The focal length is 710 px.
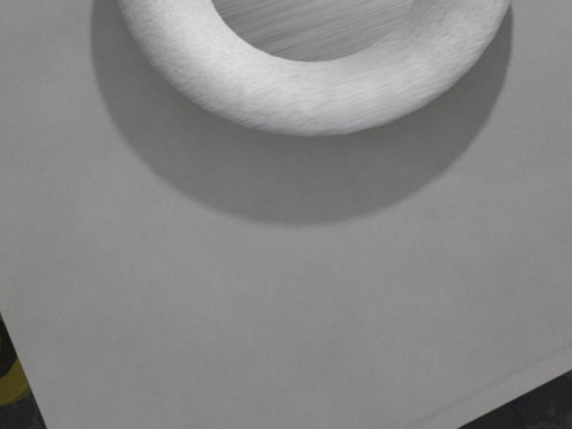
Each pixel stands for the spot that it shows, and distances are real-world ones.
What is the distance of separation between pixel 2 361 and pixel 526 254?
24.06 inches

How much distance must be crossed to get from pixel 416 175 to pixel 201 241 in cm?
9.2

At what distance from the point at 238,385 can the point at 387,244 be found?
3.20 inches

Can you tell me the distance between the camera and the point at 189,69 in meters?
0.287

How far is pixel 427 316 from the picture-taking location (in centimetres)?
27.9

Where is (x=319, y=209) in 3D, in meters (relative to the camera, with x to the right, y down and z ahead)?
(0.014, -0.002, 0.289)

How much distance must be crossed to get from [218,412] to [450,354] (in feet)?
0.306

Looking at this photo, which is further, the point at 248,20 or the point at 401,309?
the point at 248,20

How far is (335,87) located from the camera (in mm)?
288

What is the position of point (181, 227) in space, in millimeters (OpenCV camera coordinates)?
(-43, 5, 290)

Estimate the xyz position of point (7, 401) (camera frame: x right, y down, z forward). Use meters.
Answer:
(-0.301, 0.202, 0.759)

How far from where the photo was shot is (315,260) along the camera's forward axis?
285mm

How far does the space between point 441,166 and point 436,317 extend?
0.061 meters

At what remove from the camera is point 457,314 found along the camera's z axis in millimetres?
279

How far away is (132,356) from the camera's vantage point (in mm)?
281

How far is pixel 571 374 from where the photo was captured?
77.4 centimetres

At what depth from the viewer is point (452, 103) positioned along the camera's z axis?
0.296 m

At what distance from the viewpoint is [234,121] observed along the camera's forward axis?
280 millimetres

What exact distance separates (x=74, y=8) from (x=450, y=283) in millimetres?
200
